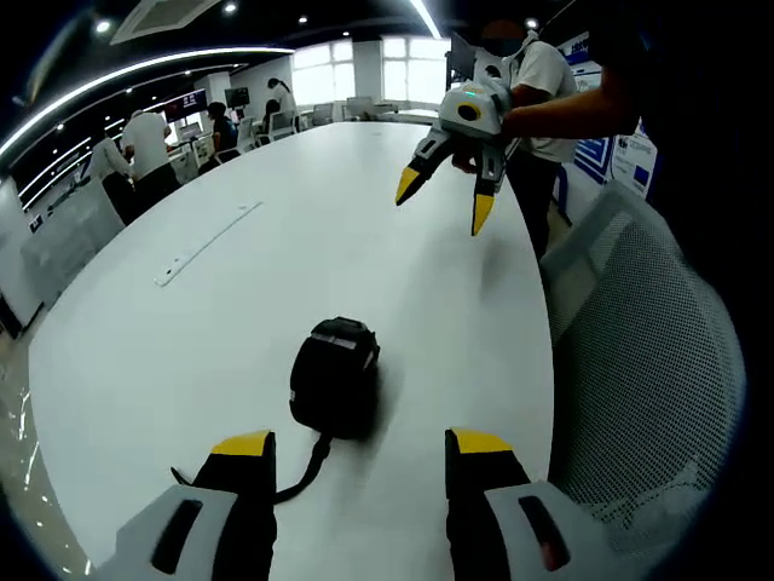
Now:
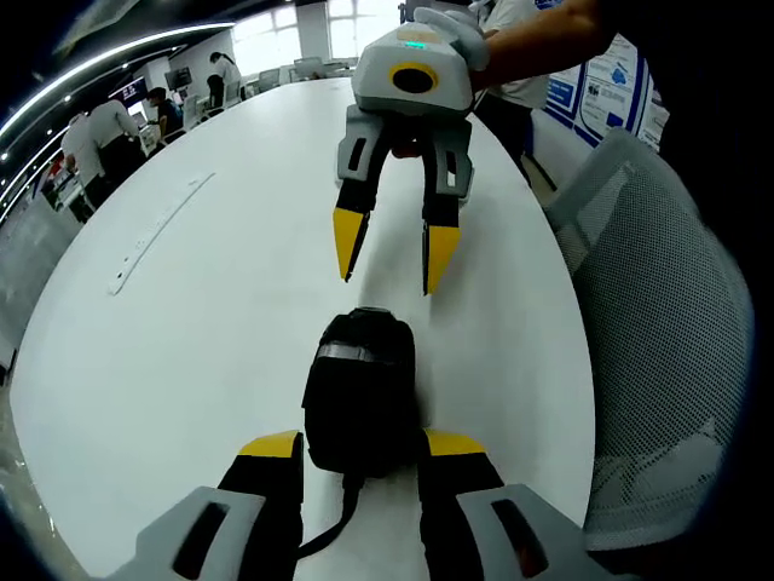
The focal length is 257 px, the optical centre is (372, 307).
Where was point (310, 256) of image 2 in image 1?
[333, 277]
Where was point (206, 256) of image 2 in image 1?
[252, 266]
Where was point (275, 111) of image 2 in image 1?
[324, 149]
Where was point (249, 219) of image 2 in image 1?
[291, 243]
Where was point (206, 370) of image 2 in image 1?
[238, 347]
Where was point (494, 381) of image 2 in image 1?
[457, 387]
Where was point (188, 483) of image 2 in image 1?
[198, 427]
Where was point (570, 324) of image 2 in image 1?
[542, 353]
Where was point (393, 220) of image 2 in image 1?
[403, 258]
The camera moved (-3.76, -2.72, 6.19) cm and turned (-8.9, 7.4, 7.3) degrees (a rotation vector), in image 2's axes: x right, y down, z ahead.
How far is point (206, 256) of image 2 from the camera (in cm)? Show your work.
In image 1: (252, 266)
Lens distortion: too large to triangulate
Depth ≈ 25.7 cm
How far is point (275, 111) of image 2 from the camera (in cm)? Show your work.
In image 1: (324, 149)
Lens distortion: too large to triangulate
Depth ≈ 63.5 cm
